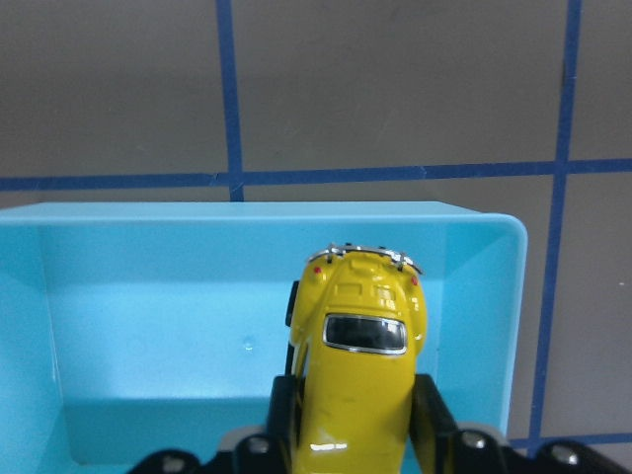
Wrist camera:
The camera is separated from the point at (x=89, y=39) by 0.307 meters.
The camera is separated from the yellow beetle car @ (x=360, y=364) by 0.137 meters.
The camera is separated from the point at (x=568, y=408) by 0.383 meters.
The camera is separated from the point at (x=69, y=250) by 0.335 meters.
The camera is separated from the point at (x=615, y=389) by 0.381 meters.
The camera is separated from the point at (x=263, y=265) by 0.341 meters.
